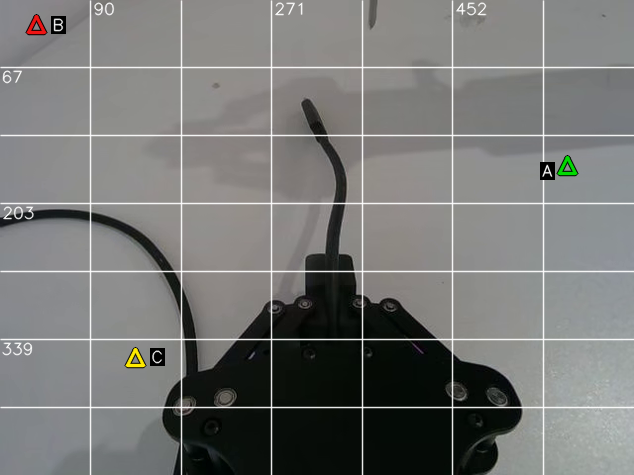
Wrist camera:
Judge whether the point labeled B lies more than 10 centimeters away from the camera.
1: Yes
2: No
1
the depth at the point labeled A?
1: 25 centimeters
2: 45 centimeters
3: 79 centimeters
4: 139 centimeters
1
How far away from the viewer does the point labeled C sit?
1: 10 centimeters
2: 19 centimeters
2
